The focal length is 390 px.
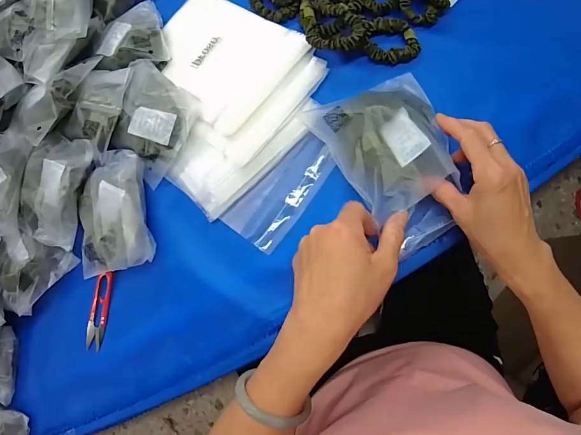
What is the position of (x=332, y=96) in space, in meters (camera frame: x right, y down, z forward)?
(0.043, -0.123, 0.382)

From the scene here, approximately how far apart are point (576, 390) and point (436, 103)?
1.068ft

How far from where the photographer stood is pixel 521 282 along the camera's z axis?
0.936ft

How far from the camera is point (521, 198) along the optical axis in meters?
0.282

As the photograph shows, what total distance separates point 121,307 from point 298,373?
0.733 feet

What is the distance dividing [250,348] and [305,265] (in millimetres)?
128

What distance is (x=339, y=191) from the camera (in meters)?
0.385

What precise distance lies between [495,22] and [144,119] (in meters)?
0.418

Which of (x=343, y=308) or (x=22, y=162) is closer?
(x=343, y=308)

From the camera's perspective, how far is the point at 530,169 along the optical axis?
0.352m

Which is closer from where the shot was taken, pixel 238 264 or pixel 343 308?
pixel 343 308

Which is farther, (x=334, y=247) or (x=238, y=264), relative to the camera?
(x=238, y=264)

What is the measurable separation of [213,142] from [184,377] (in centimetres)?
25.4

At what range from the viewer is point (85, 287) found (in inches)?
15.64

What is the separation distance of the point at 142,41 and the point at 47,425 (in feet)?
1.683

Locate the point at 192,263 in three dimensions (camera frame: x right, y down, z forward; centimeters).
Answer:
(-10.0, 4.7, 39.0)

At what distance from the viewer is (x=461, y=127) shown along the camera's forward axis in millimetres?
298

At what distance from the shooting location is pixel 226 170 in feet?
1.276

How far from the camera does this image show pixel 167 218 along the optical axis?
0.401 m

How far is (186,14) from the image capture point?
0.435 meters

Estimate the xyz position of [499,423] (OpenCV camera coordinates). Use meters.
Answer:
(0.148, 0.139, 0.214)
